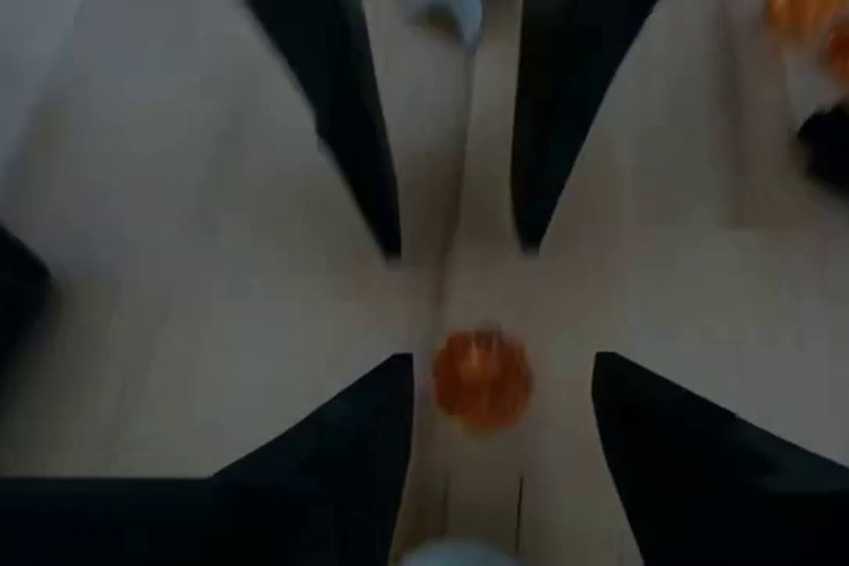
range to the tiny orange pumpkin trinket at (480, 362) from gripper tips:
0.007 m
